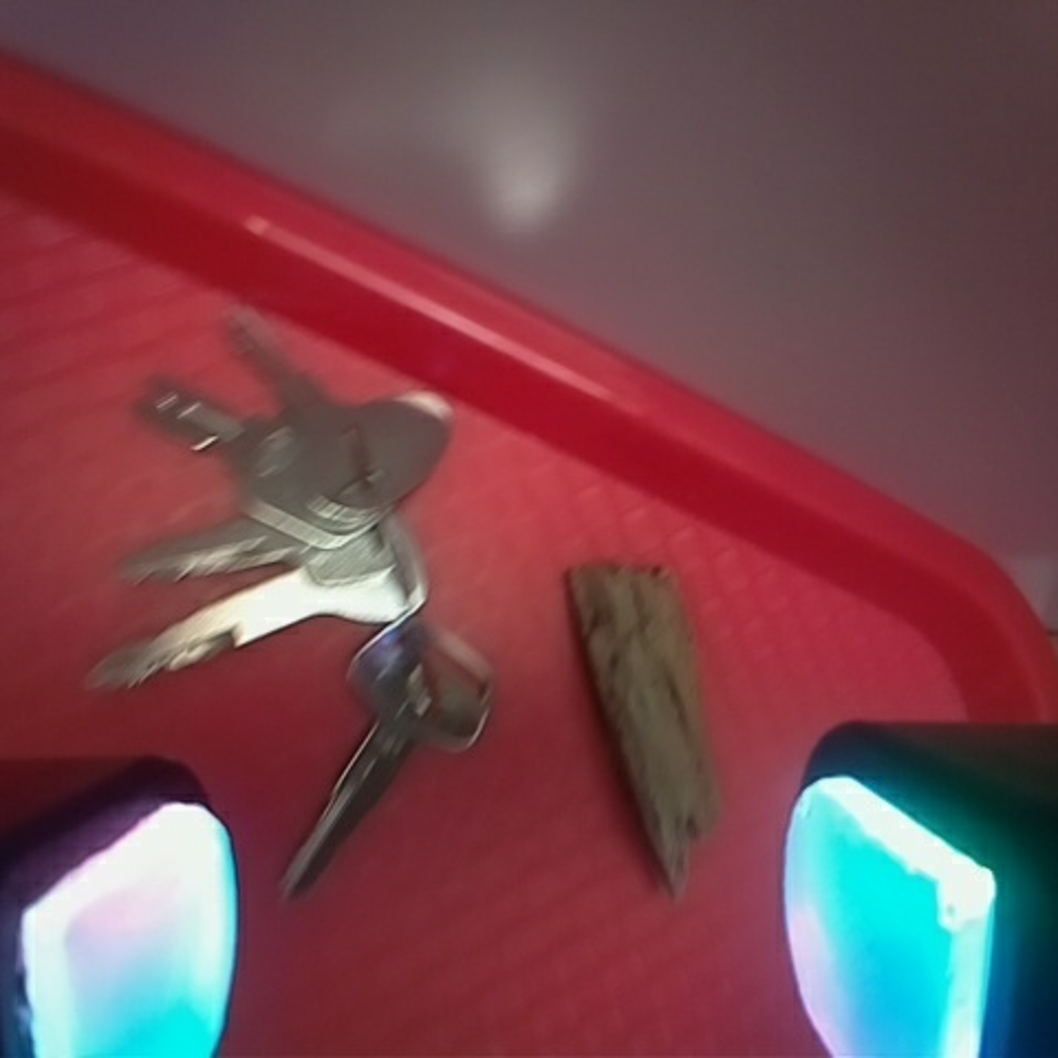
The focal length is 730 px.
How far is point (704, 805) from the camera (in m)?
0.148
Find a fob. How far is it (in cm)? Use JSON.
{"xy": [649, 719], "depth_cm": 14.7}
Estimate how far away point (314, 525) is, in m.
0.148
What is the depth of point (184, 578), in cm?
14.1
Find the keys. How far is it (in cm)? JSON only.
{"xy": [300, 532], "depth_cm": 14.7}
